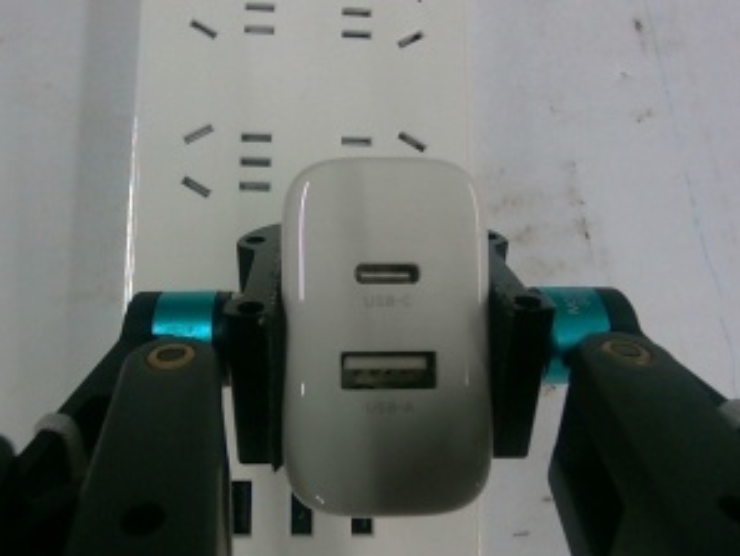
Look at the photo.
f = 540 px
In the depth comparison of the USB charger and the power strip, the closer one is the USB charger.
The real-world length of the USB charger comes to approximately 6.0 centimetres.
The width across the USB charger works out to 3.3 centimetres.
